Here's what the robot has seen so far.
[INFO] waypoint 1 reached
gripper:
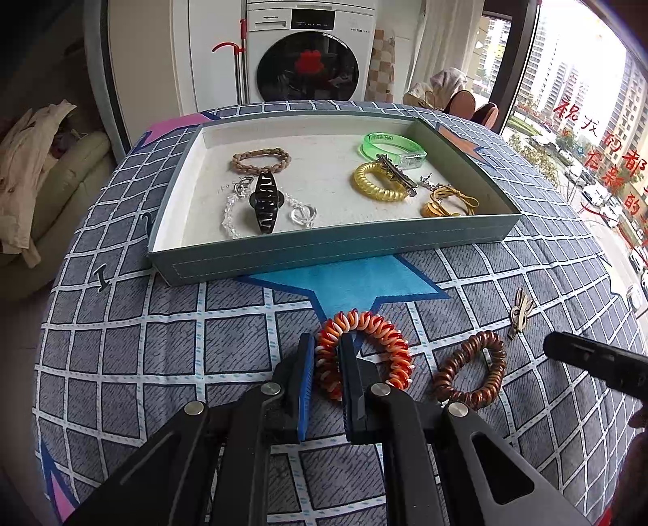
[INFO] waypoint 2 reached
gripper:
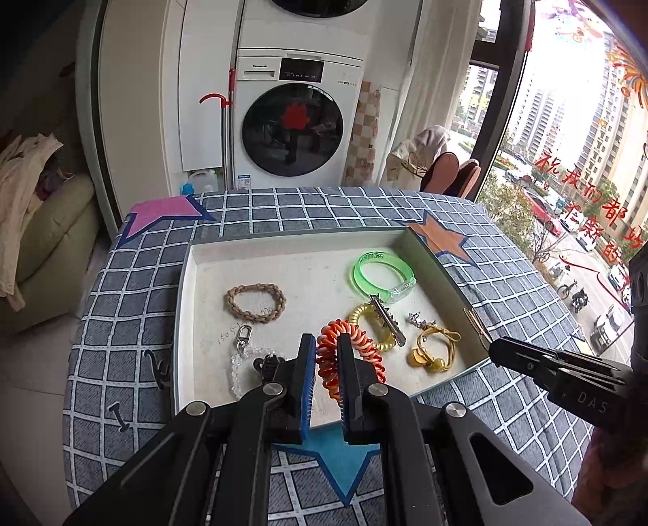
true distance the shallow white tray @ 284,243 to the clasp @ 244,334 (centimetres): 12
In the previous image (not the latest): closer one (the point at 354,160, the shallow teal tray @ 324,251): shallow teal tray @ 324,251
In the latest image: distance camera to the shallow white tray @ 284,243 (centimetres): 29
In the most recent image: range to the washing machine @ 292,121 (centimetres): 100
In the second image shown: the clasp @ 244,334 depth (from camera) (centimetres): 22
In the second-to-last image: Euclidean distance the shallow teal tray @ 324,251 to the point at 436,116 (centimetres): 47
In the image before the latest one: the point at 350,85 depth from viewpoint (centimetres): 98
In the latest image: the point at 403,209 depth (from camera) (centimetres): 44
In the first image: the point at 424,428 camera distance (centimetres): 6
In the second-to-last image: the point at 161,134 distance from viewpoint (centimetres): 30
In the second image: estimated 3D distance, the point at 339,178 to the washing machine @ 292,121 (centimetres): 43
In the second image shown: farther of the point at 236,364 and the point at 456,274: point at 456,274
